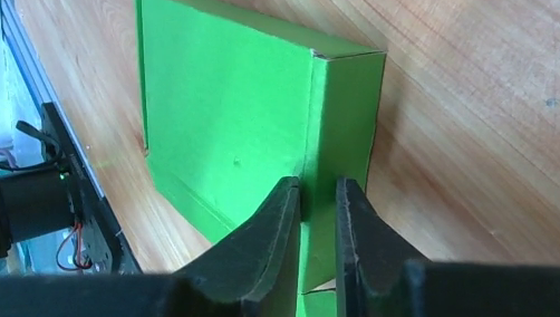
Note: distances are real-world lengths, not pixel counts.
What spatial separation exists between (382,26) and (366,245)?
0.075 metres

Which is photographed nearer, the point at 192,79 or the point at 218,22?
the point at 218,22

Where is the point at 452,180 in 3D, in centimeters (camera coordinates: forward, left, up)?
(13.1, -4.8, -0.6)

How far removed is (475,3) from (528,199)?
5.0 centimetres

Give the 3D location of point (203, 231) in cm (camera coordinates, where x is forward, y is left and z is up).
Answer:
(21.6, 3.3, -3.2)

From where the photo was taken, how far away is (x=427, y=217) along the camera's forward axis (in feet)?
0.463

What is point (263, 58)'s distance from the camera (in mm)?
149

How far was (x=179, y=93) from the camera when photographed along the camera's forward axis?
202mm

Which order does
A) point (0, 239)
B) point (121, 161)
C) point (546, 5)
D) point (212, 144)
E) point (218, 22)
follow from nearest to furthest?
point (546, 5), point (218, 22), point (212, 144), point (121, 161), point (0, 239)

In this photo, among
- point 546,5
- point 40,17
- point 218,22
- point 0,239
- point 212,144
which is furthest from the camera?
point 40,17

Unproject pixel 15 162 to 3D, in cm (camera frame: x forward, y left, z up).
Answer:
(77.5, 40.9, -0.5)

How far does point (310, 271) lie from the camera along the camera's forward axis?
15.8 centimetres

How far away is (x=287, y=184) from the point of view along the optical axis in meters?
0.133

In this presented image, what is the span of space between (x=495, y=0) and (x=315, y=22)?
67 mm

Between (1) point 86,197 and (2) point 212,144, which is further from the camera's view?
(1) point 86,197

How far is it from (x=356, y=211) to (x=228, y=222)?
93 mm

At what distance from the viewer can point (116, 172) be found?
0.390 meters

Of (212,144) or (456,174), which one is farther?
(212,144)

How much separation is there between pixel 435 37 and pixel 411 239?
6.3cm

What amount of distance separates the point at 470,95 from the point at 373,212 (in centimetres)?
4.2

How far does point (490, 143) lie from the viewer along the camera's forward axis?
11.9 centimetres

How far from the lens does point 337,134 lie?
139mm

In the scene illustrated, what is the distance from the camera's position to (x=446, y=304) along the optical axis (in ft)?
0.106
